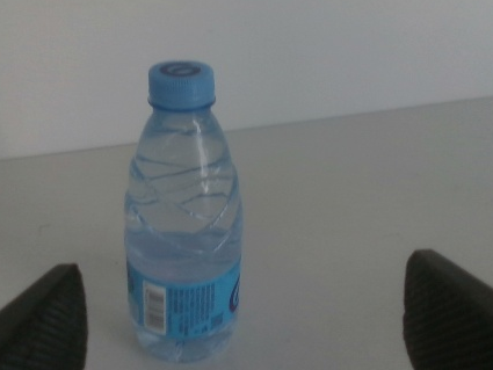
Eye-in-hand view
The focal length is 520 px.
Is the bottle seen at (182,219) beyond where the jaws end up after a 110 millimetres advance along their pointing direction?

Yes

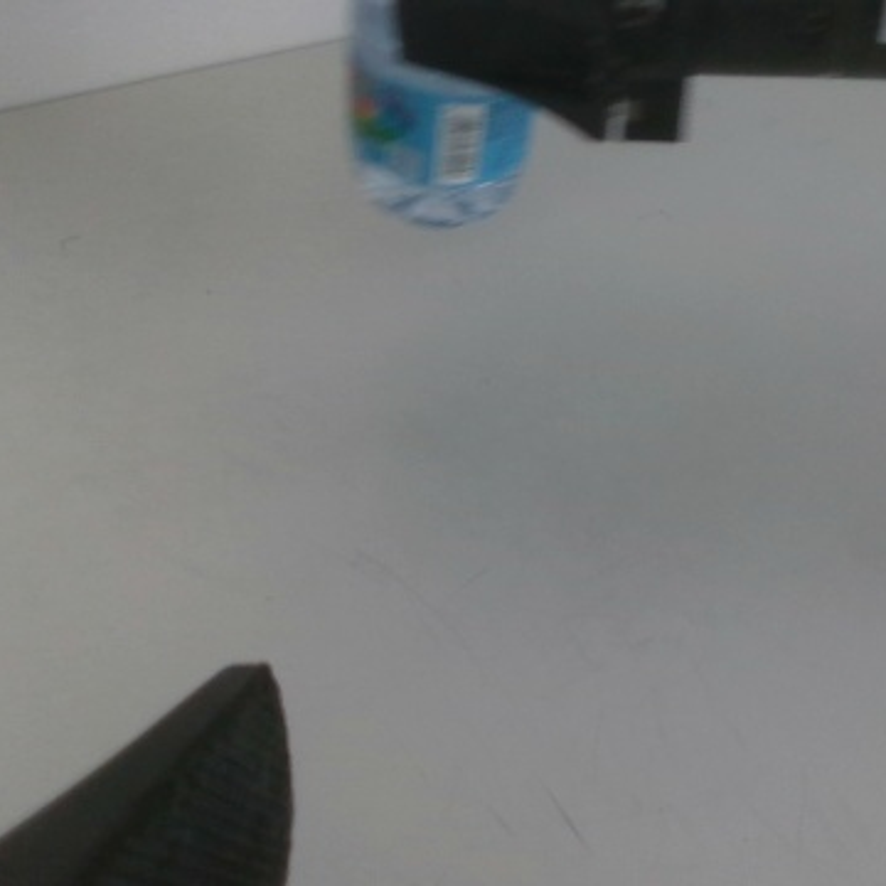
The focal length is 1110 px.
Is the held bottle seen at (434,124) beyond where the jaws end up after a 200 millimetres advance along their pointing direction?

Yes

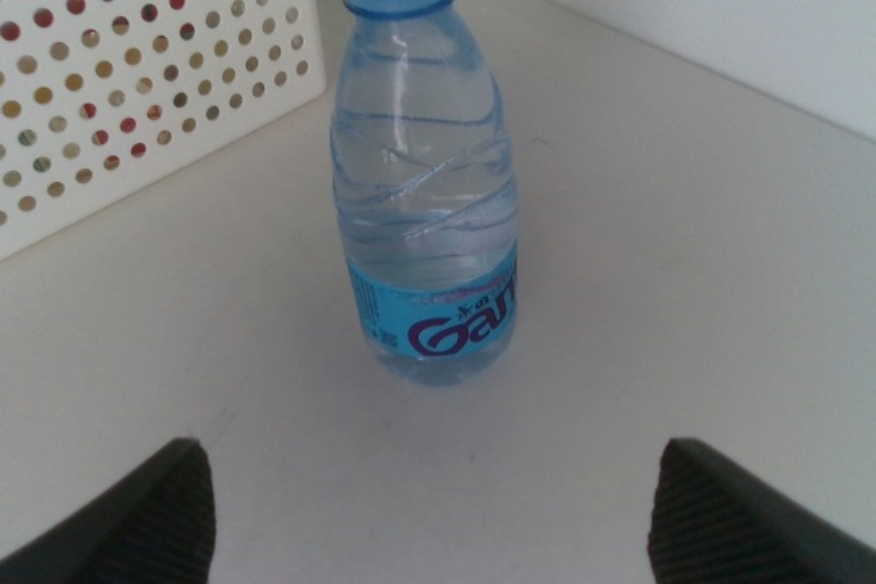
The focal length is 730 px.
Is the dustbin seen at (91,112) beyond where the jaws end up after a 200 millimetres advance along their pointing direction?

Yes

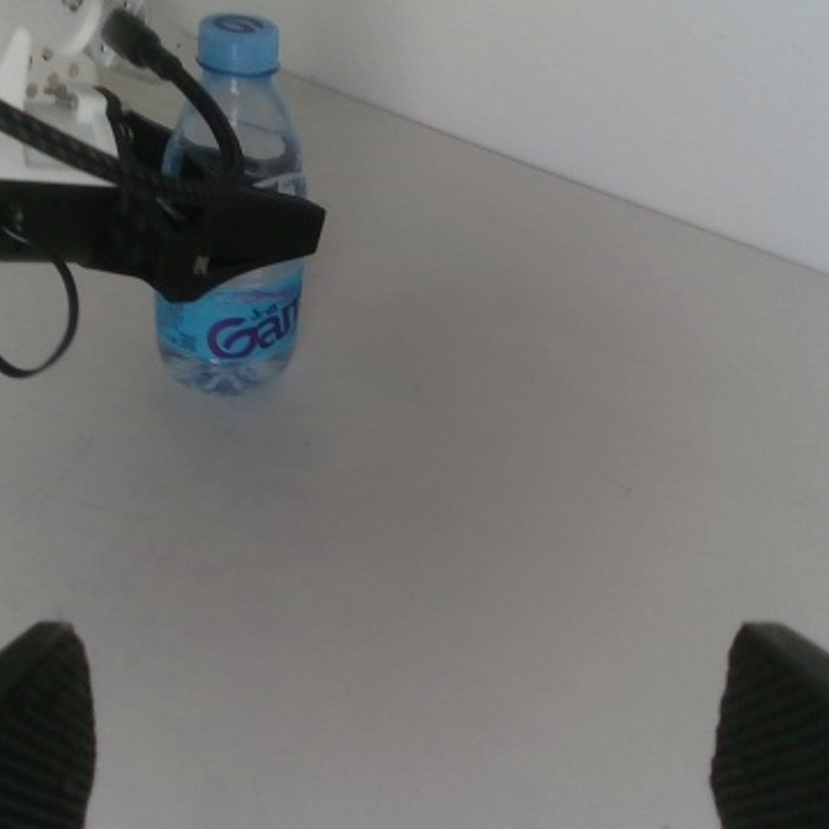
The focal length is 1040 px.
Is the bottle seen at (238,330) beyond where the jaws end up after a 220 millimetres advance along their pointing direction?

Yes

